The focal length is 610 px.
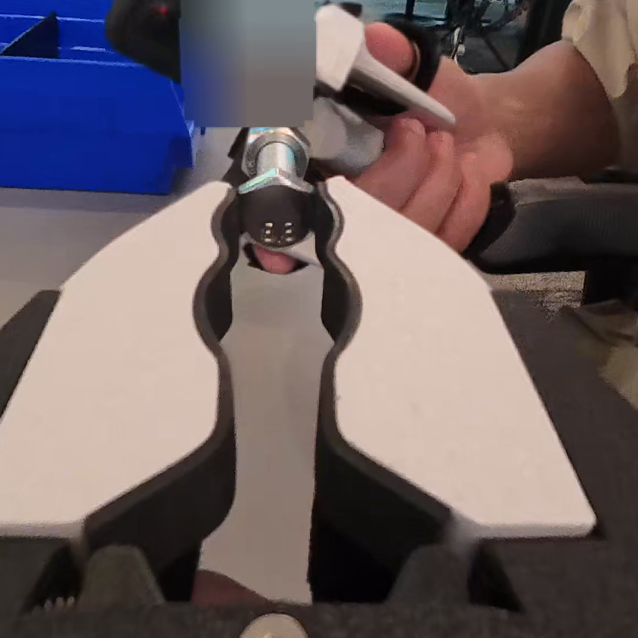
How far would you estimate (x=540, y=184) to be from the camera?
1.590 ft

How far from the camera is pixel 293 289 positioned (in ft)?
1.20

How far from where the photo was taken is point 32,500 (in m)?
0.07

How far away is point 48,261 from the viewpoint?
365 mm

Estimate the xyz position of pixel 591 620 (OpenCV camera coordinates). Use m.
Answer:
(0.024, 0.026, 0.061)

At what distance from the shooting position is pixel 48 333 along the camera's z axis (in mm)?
85

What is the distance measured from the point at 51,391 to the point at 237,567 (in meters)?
0.18

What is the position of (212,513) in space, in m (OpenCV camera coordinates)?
(-0.014, 0.023, 0.078)

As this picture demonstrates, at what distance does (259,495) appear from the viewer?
0.26 meters

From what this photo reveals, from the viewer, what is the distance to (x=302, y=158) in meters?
0.15

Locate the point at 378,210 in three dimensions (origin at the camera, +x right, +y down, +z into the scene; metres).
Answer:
(0.011, -0.021, 0.113)

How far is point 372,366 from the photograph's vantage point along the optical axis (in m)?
0.08

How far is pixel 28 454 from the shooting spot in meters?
0.07

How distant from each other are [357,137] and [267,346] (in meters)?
0.13
